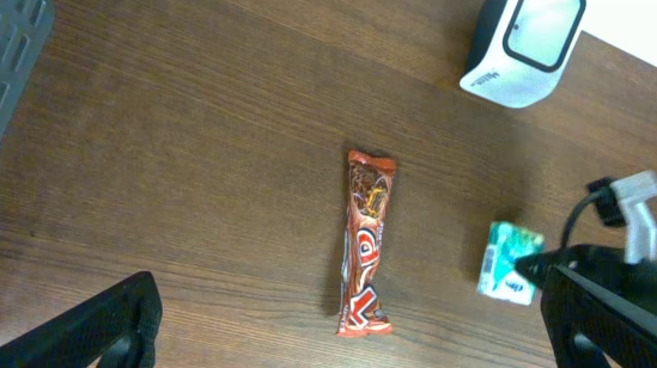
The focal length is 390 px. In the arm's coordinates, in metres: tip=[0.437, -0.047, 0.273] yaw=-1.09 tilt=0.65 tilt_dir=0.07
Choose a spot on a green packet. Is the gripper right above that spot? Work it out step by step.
Green packet: at (516, 243)
Going straight down, the gripper lands at: (264, 226)
Gap right in the picture: about 0.258 m
Gap up in the picture: about -0.017 m
Picture right, in the arm's axes = (cos(yaw), sin(yaw)) = (cos(-1.09), sin(-1.09)) = (0.462, -0.887)
Picture up, in the arm's axes = (-sin(yaw), cos(yaw)) = (0.887, 0.462)
Move = gap right * picture right + gap up * picture up = 0.258 * (0.462, -0.887) + (-0.017) * (0.887, 0.462) = (0.104, -0.237) m
Goal = tip + move = (0.437, -0.047) + (0.104, -0.237) = (0.541, -0.284) m
Distance to move = sqrt(0.104^2 + (-0.237)^2) = 0.259 m
Lined up (within 0.02 m)? 0.259 >= 0.02, so no
